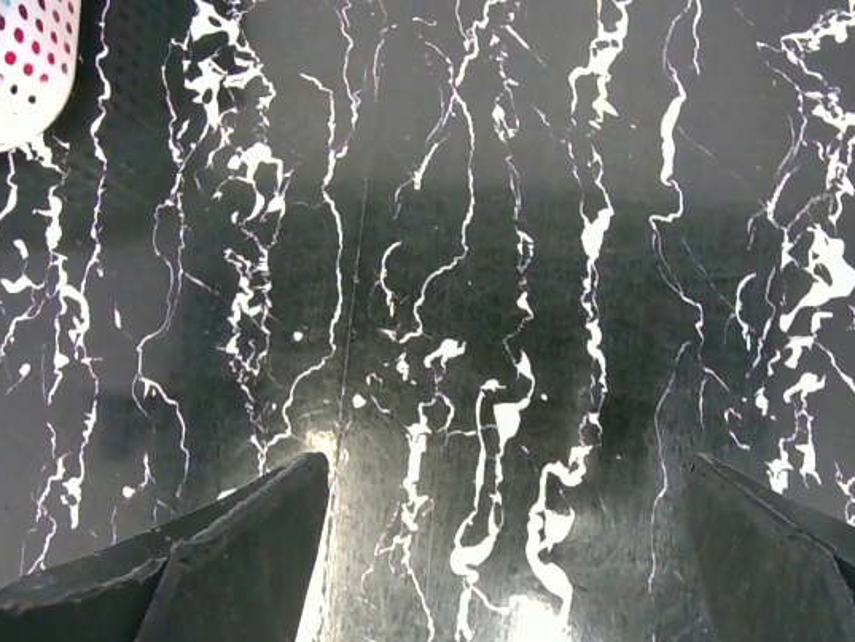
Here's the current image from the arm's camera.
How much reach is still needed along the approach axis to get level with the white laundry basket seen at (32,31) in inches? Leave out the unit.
9.5
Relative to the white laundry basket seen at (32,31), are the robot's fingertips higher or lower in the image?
lower
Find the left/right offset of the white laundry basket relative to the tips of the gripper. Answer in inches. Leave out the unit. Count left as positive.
8.9
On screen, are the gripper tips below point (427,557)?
no
